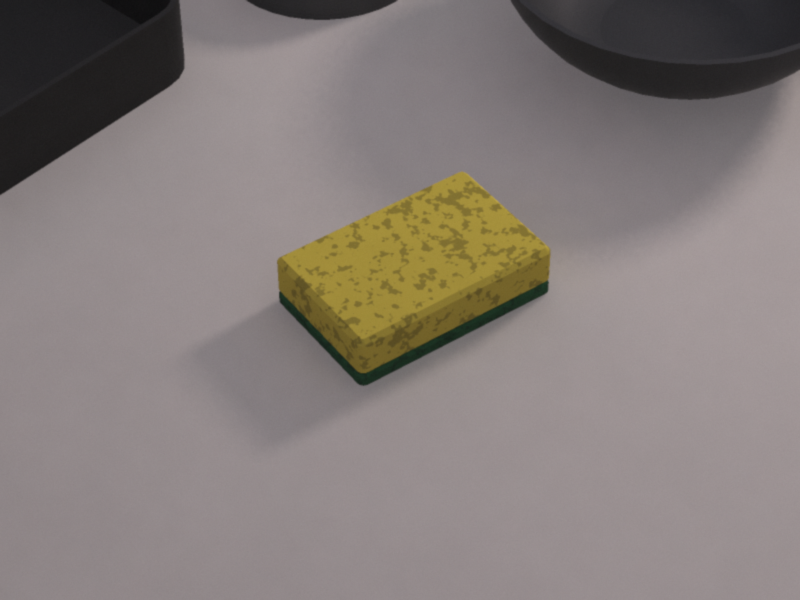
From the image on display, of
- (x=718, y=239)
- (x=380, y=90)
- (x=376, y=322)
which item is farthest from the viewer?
(x=380, y=90)

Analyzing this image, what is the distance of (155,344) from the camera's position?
0.88 meters

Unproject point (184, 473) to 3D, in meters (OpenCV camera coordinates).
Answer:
(-0.079, 0.064, 0.833)

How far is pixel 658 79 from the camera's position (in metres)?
0.94

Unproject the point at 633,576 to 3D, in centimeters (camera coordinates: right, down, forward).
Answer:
(8.2, 9.7, 79.7)

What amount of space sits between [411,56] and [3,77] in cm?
18.0

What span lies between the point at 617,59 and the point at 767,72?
0.06 metres

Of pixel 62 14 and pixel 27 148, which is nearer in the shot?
pixel 27 148

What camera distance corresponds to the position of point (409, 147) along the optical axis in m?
0.96

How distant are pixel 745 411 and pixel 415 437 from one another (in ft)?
0.41

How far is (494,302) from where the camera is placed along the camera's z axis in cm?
88.1

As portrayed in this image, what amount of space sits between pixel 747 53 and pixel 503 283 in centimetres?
19.8

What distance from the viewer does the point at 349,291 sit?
866mm

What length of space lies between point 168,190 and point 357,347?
0.14 meters

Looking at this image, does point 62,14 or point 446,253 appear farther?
point 62,14

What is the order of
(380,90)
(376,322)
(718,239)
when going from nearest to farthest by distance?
1. (376,322)
2. (718,239)
3. (380,90)

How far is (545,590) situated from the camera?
79.3cm

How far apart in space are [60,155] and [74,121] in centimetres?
1.6

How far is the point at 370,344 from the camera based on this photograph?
849mm

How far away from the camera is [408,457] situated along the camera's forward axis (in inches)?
32.99

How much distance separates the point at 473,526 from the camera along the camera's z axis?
0.81 m

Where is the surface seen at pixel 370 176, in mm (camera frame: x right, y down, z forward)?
(-12, -52, 951)
